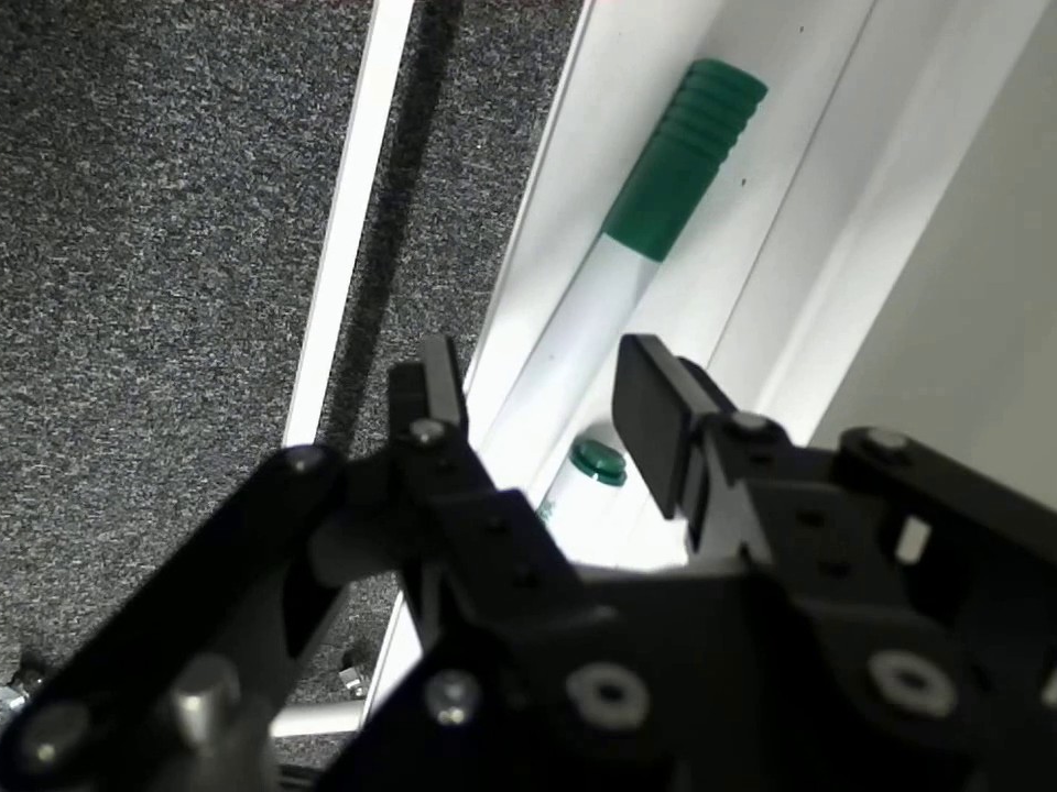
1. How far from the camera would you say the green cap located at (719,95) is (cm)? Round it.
17 cm, roughly.
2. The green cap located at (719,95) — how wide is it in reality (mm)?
That'd be about 17 mm.
